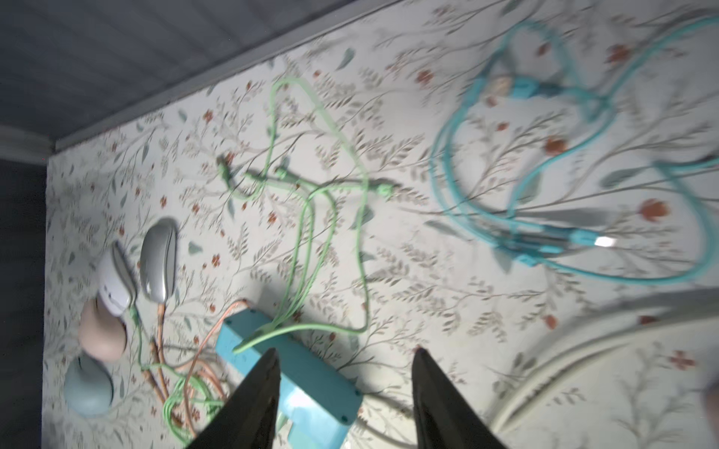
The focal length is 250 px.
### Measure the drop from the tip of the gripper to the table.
16.1 cm.

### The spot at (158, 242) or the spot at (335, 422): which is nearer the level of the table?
The spot at (158, 242).

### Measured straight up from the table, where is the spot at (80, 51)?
9.1 cm.

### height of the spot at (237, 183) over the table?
0.0 cm.

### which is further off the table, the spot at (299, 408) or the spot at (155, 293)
The spot at (299, 408).

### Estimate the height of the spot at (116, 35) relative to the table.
8.3 cm.

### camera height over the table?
25.1 cm.

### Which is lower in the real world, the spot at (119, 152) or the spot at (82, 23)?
The spot at (119, 152).

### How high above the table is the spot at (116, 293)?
2.1 cm.

